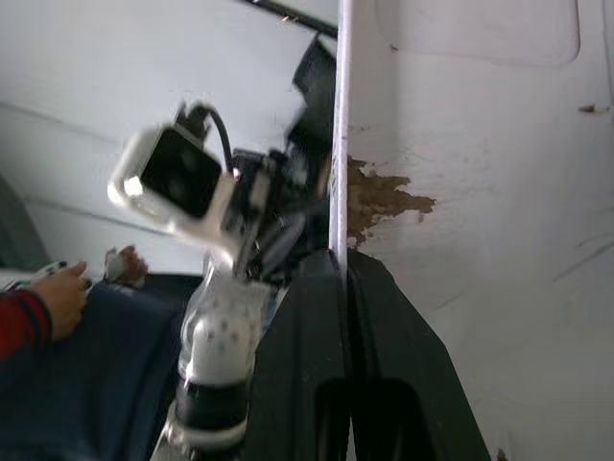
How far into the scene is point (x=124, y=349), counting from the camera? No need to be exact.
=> Its depth is about 87 cm.
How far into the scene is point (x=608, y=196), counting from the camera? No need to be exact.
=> Its depth is about 13 cm.
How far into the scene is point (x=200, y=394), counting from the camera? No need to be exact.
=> Its depth is about 28 cm.
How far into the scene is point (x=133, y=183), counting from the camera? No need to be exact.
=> Its depth is about 18 cm.
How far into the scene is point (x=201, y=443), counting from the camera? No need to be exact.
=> Its depth is about 27 cm.
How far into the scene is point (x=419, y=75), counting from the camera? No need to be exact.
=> Its depth is about 13 cm.
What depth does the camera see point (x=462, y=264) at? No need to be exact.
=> The camera is 12 cm from point (x=462, y=264).
